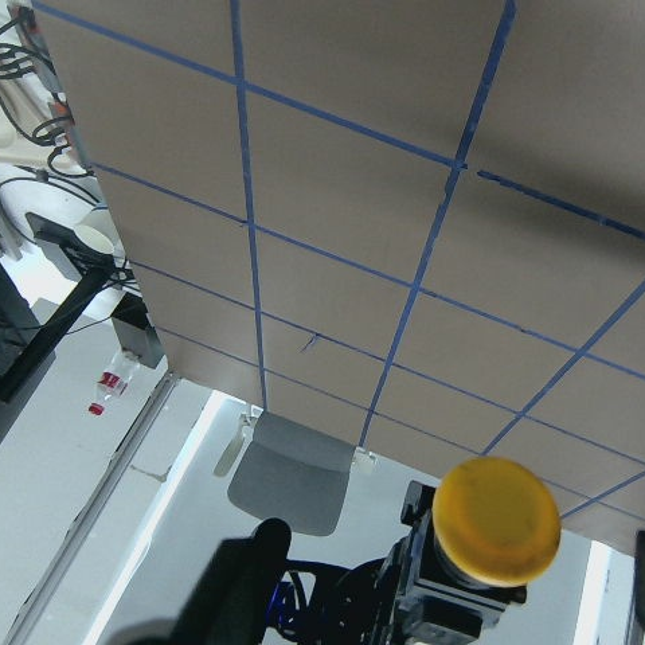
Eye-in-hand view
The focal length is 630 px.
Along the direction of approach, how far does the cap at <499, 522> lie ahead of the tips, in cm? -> Roughly 9.1 cm.
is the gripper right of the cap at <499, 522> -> No.
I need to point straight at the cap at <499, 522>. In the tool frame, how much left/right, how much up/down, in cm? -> Right by 3.0 cm, down by 3.4 cm.
